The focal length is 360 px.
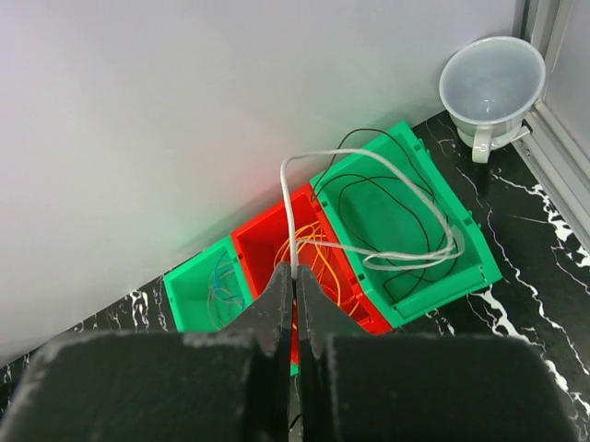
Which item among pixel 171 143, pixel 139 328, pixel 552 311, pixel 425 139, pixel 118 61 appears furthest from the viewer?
pixel 139 328

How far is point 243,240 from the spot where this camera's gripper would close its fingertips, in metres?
0.305

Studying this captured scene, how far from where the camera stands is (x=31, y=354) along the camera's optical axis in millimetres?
710

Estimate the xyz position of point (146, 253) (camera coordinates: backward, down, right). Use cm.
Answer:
(-50.2, 4.0, -21.3)

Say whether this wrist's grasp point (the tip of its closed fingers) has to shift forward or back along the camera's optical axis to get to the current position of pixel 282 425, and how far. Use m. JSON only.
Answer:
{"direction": "back", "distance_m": 0.083}

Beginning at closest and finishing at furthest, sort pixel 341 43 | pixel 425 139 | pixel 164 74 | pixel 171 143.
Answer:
pixel 164 74 → pixel 341 43 → pixel 171 143 → pixel 425 139

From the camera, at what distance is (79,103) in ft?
0.813

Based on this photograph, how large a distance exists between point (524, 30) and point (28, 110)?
1.344ft

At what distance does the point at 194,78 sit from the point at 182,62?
0.058ft

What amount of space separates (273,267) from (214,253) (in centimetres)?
7.7

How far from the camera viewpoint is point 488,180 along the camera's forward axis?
40.0 cm

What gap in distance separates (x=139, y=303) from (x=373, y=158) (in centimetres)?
45.8

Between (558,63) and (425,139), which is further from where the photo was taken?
(425,139)

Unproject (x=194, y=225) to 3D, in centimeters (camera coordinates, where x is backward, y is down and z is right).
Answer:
(-47.5, 0.0, -13.8)

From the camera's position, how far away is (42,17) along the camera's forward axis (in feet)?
0.632

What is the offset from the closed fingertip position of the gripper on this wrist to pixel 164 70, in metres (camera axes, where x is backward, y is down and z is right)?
(-0.099, -0.127, -0.091)

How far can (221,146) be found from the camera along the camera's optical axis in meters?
0.347

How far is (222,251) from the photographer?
0.458m

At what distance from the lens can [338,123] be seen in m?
0.383

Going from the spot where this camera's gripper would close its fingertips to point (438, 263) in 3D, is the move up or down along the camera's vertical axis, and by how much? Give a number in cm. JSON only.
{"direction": "down", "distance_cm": 2.4}

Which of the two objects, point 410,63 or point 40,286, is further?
point 40,286

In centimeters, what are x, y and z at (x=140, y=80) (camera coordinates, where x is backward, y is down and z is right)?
(-24.8, -10.0, -11.0)

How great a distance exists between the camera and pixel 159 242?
486mm

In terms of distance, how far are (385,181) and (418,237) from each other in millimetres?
79

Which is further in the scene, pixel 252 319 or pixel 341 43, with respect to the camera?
pixel 341 43

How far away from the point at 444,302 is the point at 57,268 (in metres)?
0.459

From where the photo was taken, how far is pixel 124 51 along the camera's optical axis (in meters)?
0.225
